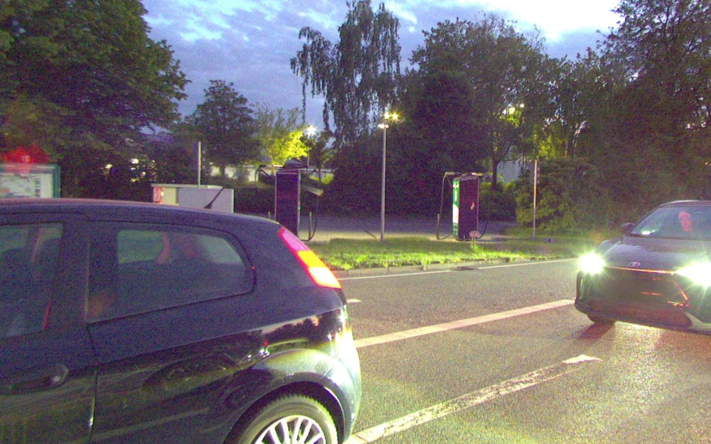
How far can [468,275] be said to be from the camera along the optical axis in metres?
10.9

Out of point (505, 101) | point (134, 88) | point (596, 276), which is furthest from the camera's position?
point (505, 101)

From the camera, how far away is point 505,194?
4223 cm

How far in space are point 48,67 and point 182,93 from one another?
492 cm

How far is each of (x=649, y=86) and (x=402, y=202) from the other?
18311 millimetres

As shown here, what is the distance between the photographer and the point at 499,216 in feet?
126

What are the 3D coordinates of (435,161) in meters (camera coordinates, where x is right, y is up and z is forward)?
(5.32, 3.82, 34.61)

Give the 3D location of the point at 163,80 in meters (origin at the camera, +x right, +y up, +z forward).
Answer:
(-8.14, 5.81, 23.11)

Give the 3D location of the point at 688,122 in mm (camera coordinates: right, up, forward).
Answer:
(20025, 5754, 30372)

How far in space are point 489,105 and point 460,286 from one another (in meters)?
33.5

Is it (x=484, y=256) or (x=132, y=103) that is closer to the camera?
(x=484, y=256)

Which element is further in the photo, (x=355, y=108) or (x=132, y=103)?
(x=355, y=108)

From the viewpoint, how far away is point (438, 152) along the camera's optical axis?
38.1 metres

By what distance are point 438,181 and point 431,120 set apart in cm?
493

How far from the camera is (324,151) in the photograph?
5637 cm

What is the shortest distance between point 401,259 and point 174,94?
1552 cm

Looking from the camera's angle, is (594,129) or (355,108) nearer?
(355,108)

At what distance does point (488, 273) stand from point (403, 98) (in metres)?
26.9

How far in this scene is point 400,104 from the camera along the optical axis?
36642mm

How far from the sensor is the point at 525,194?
22979 mm

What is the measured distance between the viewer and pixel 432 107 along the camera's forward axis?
119ft

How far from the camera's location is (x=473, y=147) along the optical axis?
4020 cm

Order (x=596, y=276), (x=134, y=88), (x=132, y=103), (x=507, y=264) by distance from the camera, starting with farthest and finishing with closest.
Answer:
(x=132, y=103)
(x=134, y=88)
(x=507, y=264)
(x=596, y=276)
